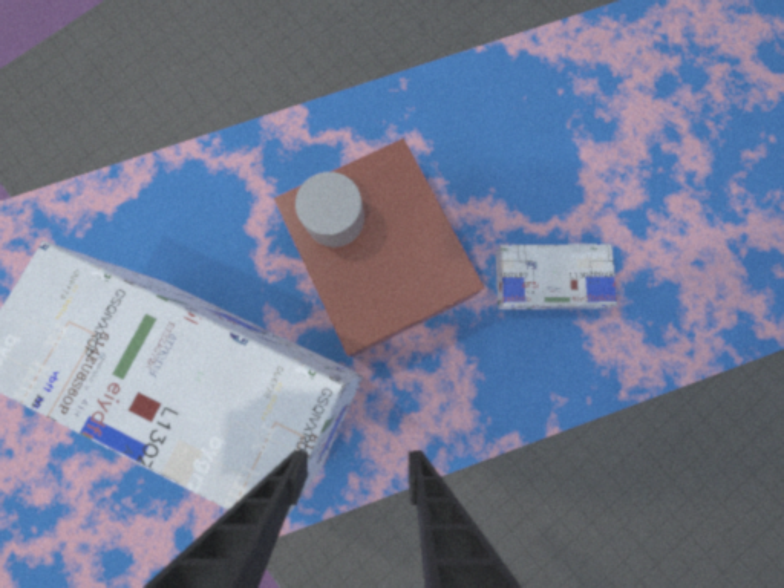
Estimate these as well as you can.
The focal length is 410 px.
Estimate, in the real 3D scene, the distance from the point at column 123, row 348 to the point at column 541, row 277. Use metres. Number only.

0.20

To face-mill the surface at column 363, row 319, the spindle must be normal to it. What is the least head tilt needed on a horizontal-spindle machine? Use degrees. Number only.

90

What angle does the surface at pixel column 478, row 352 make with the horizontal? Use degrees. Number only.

0

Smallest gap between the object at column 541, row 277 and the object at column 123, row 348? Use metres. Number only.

0.09

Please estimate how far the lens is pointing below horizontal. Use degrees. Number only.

81

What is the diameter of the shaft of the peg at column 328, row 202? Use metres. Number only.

0.03

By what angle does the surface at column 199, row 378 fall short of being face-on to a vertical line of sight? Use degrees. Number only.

0

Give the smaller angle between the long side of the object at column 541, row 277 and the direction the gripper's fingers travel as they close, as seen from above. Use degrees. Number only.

0

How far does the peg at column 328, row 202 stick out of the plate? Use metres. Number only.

0.02

